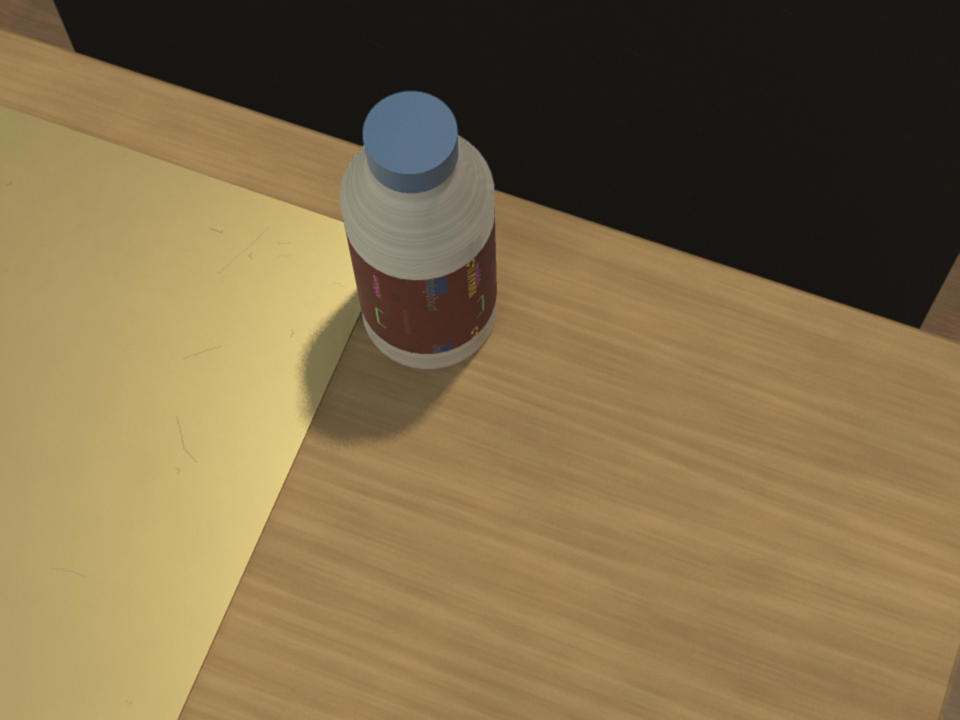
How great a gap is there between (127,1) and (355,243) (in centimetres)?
93.5

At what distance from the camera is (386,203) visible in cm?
57.6

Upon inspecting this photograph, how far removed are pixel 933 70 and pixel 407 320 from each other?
0.62 metres

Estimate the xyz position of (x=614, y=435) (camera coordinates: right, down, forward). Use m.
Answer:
(0.051, 0.028, 0.666)

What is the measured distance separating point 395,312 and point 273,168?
0.375 feet

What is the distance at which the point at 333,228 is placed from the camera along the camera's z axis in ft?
2.29

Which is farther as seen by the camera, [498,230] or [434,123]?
[498,230]

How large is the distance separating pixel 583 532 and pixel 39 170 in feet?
0.86

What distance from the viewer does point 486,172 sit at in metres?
0.60

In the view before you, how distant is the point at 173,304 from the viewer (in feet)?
2.26

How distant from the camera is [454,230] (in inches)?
23.03

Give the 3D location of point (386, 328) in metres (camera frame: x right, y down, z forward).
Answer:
(-0.034, -0.012, 0.650)

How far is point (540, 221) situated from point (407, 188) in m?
0.14

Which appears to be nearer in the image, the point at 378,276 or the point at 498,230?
the point at 378,276

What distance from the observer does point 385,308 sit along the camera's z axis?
0.63 meters

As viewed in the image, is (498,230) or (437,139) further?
(498,230)

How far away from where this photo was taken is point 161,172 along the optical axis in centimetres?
71.1

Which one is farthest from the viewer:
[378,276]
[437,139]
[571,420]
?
[571,420]

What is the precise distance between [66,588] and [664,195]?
860 millimetres

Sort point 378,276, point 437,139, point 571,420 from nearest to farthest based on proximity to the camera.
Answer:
1. point 437,139
2. point 378,276
3. point 571,420

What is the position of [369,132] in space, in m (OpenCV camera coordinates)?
(-0.035, -0.072, 0.562)

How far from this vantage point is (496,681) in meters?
0.63

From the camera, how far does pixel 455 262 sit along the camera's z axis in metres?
0.60
